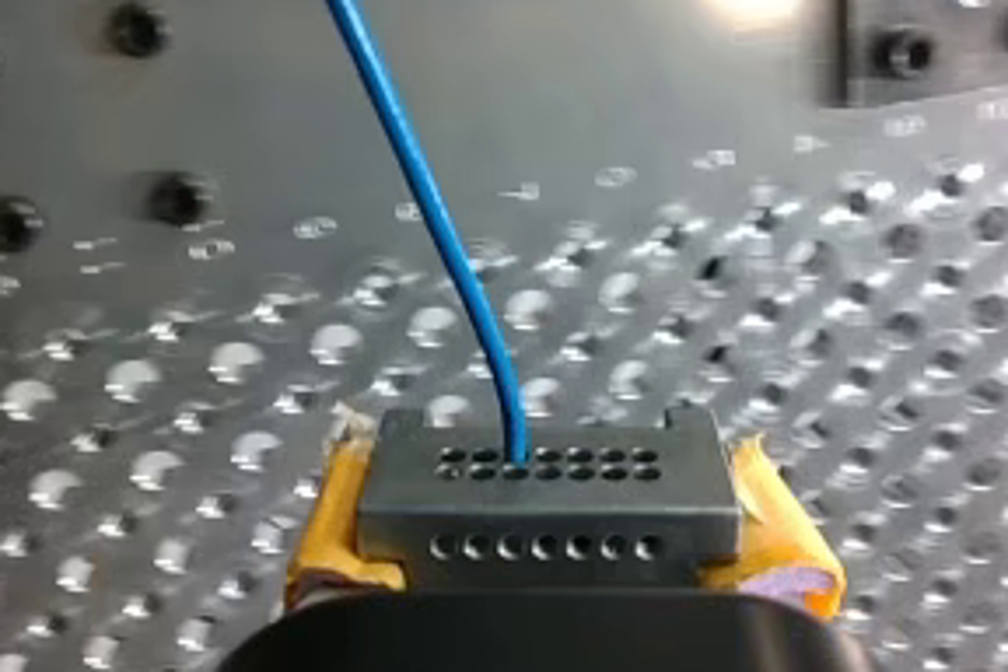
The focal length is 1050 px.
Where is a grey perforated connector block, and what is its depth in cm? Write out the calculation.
Position in the image: (610, 516)
Opposite edges: (361, 500), (732, 496)
Size in the image = sqrt((732 - 361)**2 + (500 - 496)**2) = 371 px
True size ~ 4.0 cm
Depth = focal length * true size / size in the image = 1050 * 4.0 / 371 = 11.3 cm
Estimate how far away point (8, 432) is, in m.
0.209
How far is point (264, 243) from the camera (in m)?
0.204
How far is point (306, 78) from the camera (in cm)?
19.5
